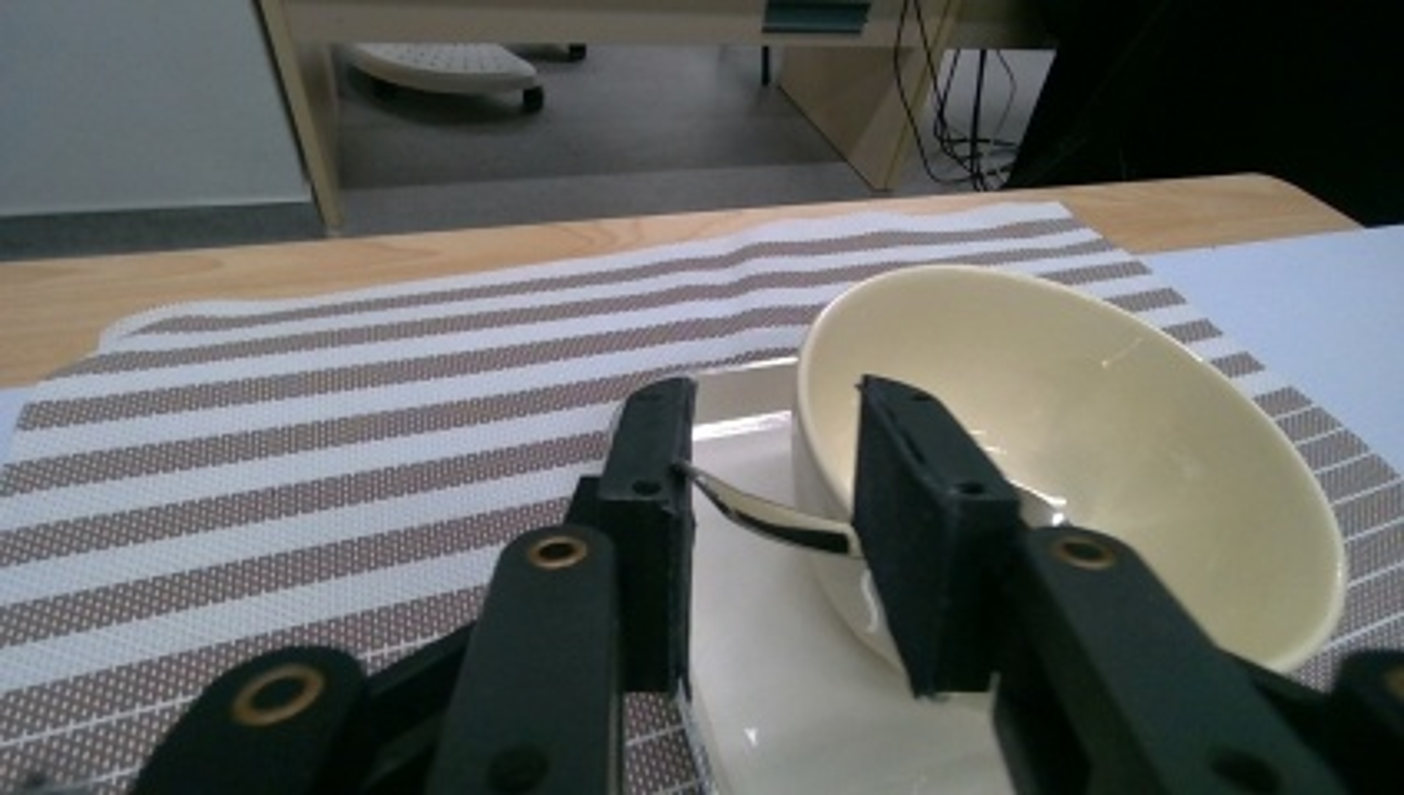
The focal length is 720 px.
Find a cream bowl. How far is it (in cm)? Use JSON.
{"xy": [1107, 422], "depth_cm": 20.2}
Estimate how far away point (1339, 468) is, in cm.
26.6
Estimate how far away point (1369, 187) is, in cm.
96.9
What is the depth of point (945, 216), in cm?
35.9
